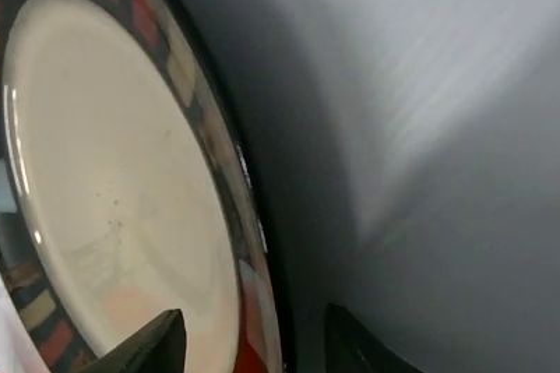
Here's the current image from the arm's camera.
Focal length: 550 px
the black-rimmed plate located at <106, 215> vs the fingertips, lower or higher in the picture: higher
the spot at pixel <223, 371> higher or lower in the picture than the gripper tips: lower
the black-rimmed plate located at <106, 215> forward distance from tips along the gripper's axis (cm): 6.4
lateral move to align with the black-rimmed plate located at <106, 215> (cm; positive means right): -5.9
